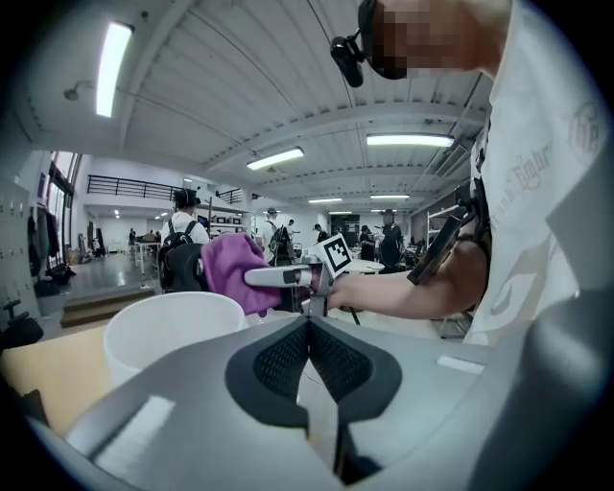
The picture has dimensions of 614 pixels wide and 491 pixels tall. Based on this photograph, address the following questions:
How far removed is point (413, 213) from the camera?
4530 millimetres

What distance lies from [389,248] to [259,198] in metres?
4.180

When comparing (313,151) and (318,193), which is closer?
(313,151)

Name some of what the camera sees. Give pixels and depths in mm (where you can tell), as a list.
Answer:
- cloth (231, 269): 193 mm
- shade (163, 331)

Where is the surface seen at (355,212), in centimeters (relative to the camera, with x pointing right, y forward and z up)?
(175.0, 497.6, 117.3)

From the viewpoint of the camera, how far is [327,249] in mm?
248

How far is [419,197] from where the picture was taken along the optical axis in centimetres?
408.8

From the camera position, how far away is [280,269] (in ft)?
0.708

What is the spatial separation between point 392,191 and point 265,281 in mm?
5404

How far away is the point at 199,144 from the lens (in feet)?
6.674

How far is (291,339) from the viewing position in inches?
3.25

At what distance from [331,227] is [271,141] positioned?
12.637 ft

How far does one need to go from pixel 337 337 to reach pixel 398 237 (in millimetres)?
2532

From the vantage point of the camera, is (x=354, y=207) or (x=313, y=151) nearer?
(x=313, y=151)

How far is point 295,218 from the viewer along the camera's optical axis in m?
5.113

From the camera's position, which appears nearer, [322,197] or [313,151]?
[313,151]

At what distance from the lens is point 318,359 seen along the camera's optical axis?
91 mm

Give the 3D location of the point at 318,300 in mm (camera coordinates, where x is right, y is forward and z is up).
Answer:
(20, 239, -96)
